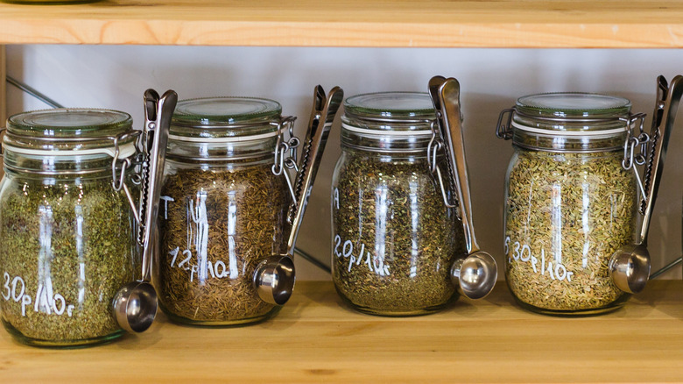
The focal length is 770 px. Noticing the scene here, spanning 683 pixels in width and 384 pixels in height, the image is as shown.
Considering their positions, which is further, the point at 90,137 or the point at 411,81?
the point at 411,81

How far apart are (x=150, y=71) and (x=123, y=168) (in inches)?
9.4

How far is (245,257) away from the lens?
0.76 meters

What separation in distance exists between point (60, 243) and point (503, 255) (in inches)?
18.6

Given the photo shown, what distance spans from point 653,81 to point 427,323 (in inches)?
15.8

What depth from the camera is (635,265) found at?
773mm

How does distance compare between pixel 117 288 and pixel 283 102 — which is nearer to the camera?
pixel 117 288

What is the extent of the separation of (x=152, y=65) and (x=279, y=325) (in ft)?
1.14

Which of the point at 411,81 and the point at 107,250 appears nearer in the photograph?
the point at 107,250

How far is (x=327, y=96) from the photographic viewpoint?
2.64 ft

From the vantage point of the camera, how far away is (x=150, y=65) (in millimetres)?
906

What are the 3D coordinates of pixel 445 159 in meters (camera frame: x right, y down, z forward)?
(0.11, -0.03, 0.78)

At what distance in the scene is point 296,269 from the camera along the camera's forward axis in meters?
0.97

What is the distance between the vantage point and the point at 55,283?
0.70 meters

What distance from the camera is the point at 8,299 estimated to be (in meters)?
0.73

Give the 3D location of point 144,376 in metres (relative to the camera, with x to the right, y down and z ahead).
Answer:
(-0.18, 0.17, 0.69)

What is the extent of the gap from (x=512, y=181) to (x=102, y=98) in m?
0.49

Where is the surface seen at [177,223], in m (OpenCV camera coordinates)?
(-0.16, 0.03, 0.76)

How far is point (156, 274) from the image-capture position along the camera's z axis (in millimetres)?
785

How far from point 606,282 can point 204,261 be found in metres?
0.41

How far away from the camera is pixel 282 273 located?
771 mm
